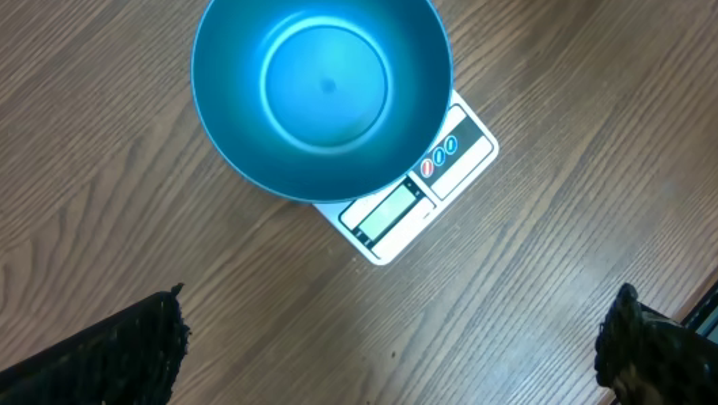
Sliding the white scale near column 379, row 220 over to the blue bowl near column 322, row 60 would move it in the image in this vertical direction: up.
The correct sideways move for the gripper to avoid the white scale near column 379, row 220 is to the right.
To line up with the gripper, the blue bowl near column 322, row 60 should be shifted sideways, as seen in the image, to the right.
